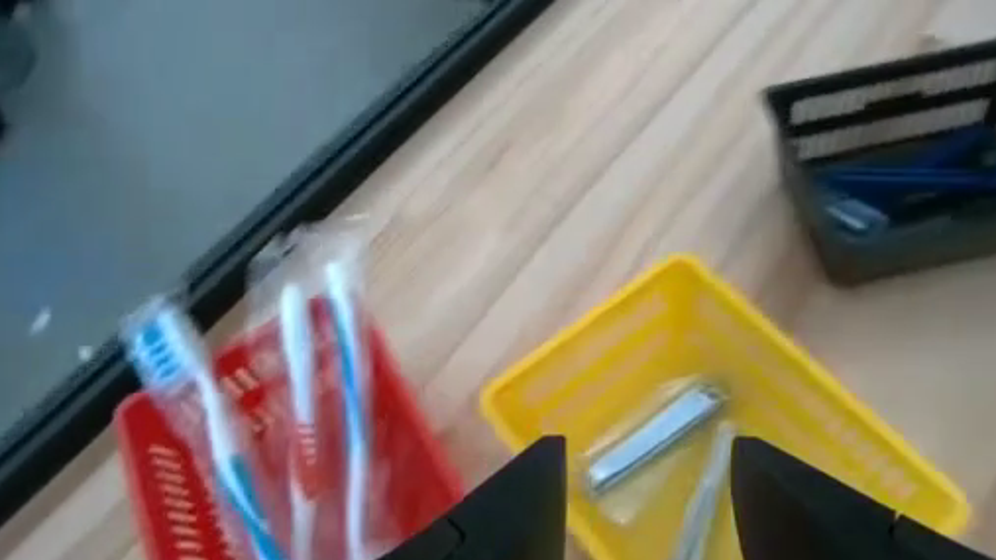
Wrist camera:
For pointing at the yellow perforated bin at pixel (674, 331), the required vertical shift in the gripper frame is down.
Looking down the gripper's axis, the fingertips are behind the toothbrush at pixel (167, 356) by 147 mm.
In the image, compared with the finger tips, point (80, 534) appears lower.
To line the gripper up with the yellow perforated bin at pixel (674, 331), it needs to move 27 mm to the right.
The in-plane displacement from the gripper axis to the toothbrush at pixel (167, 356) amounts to 186 mm to the left and 32 mm down.
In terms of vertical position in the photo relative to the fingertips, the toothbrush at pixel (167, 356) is further up.
